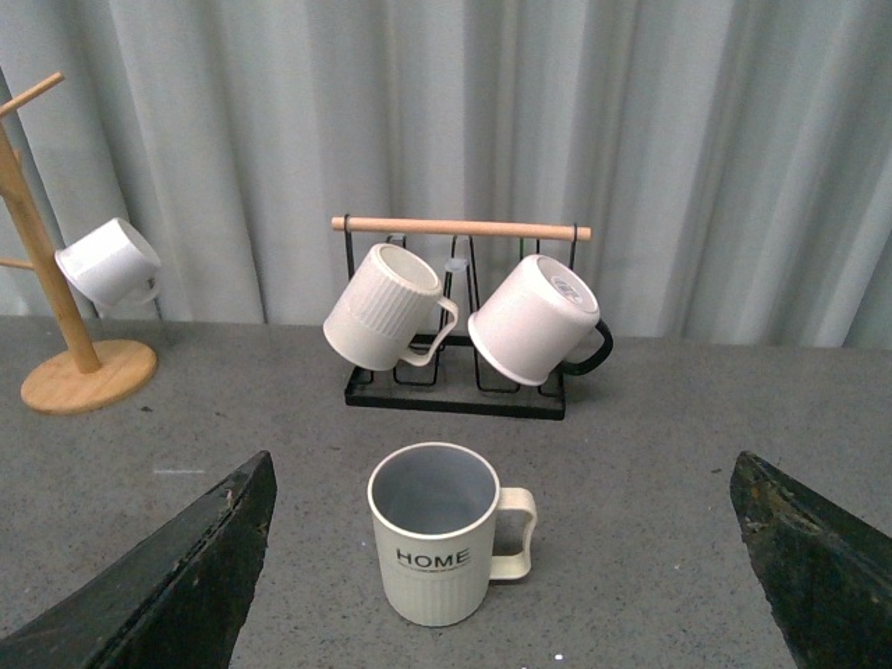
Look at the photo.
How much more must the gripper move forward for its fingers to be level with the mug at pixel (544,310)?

roughly 34 centimetres

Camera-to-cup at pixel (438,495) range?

roughly 41 centimetres

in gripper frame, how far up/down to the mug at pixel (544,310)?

down: 14 centimetres

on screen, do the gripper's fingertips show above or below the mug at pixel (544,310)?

below

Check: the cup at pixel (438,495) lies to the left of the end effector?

yes

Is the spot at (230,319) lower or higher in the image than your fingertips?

higher

